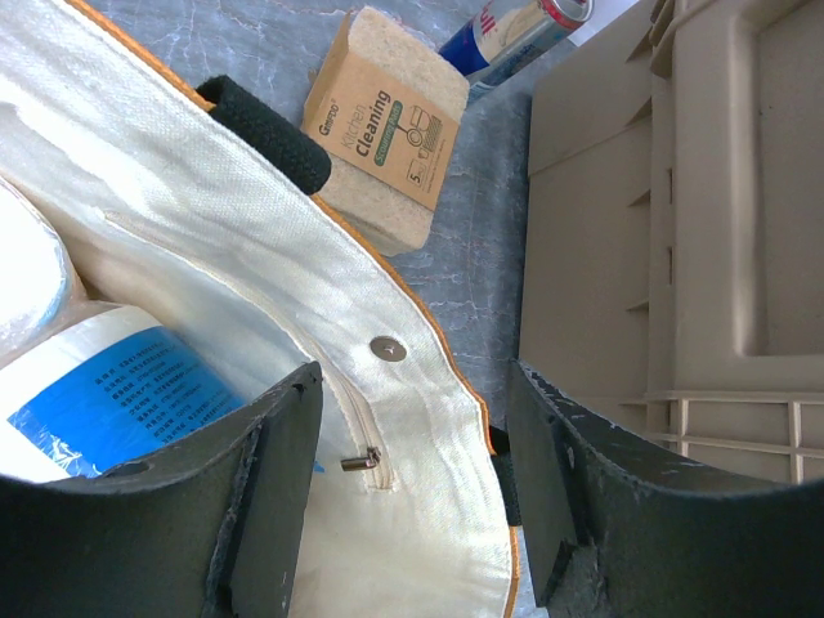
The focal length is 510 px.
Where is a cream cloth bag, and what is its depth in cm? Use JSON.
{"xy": [175, 219], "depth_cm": 14.0}
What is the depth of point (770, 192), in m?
0.229
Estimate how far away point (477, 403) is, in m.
0.195
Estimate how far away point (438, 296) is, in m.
0.409
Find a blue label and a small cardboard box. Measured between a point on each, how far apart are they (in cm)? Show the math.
Blue label: at (142, 393), depth ≈ 17.9 cm
Small cardboard box: at (365, 116), depth ≈ 32.9 cm
Difference across the image ≈ 16.9 cm
Depth difference = 32.9 - 17.9 = 15.0 cm
Total distance = sqrt(difference across the image^2 + depth difference^2) = sqrt(16.9^2 + 15.0^2) = 22.6 cm
